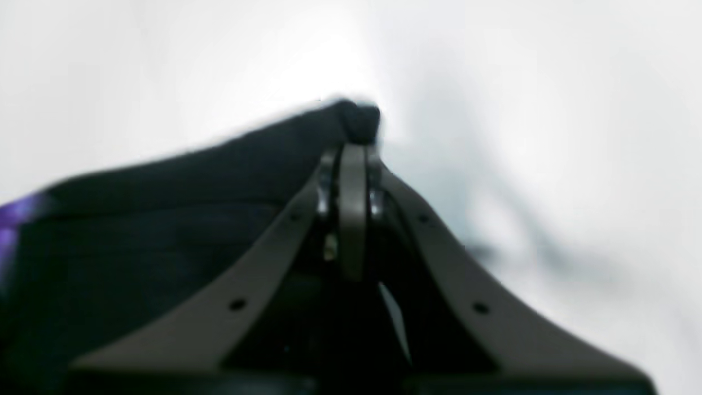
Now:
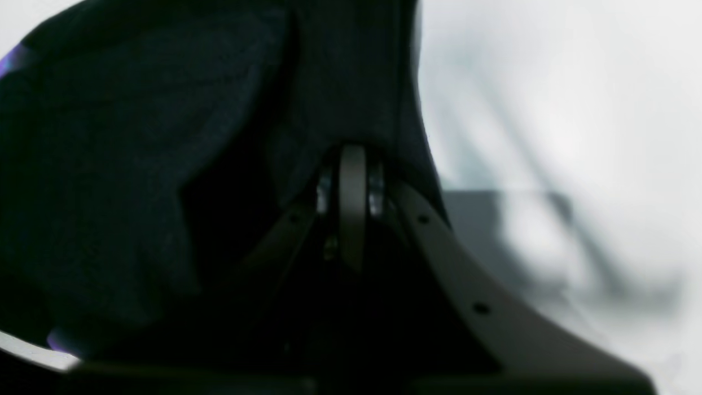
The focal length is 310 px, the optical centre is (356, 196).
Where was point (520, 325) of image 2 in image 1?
on the gripper
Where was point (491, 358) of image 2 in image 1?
on the gripper
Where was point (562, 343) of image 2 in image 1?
on the gripper
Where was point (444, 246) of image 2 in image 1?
on the gripper
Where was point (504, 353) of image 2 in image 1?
on the gripper
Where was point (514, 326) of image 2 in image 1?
on the gripper
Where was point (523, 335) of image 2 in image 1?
on the gripper
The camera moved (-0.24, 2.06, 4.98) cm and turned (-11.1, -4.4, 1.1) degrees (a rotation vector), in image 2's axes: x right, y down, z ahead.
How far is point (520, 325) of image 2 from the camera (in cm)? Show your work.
Same point in image 1: it moves with the camera, so can't triangulate
Depth by eye ≈ 5.4 cm
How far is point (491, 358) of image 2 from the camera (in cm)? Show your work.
Same point in image 1: it moves with the camera, so can't triangulate
Depth by eye ≈ 4.8 cm
